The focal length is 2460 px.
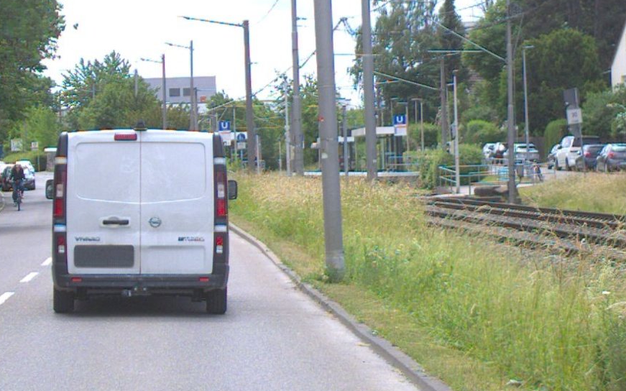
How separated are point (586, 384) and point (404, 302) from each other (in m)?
10.7

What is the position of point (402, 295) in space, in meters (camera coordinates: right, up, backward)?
(0.95, -1.05, -26.34)

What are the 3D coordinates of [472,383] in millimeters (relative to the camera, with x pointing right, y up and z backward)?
(1074, -1254, -16636)

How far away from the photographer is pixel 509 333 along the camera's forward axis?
18.2 meters

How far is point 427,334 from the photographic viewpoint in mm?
21215

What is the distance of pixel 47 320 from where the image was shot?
80.8 feet

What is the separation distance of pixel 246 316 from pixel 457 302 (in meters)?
3.75

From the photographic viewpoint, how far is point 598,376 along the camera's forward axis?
14701 mm

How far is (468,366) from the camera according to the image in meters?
17.7

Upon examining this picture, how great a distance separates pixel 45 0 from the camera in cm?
7039

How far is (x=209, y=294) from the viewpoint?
81.0 feet

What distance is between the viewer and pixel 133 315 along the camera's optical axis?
25518mm

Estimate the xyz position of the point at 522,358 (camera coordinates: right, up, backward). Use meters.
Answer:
(1.46, -1.13, -17.31)

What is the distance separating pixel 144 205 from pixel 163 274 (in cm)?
71

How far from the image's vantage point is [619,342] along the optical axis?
13.8 m
